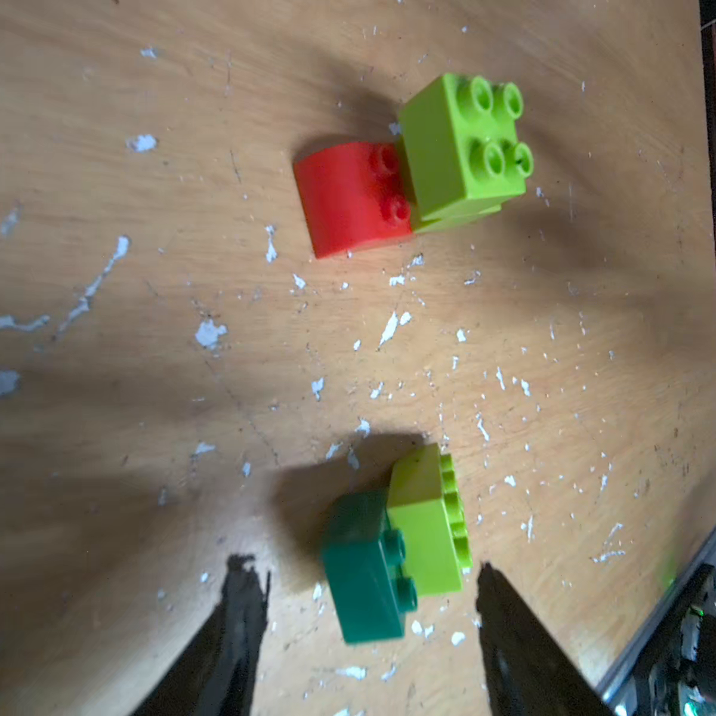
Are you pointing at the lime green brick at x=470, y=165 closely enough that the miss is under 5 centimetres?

Nope.

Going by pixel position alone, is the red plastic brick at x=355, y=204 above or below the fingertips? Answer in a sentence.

The red plastic brick at x=355, y=204 appears above the fingertips in the photo.

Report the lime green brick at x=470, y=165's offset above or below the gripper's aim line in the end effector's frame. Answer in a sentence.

The gripper's vertical error to the lime green brick at x=470, y=165, expressed in its own frame, is 8.3 centimetres up.

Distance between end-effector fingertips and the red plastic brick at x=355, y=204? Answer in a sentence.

The straight-line distance between the gripper tips and the red plastic brick at x=355, y=204 is 11.0 centimetres.

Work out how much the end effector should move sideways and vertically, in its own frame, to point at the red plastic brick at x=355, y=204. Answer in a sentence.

The alignment correction needed for the red plastic brick at x=355, y=204 in the gripper's own frame is 0.2 centimetres left and 7.1 centimetres up.

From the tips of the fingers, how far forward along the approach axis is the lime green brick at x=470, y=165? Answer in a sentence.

The approach depth from the fingertips to the lime green brick at x=470, y=165 is about 6.1 centimetres.

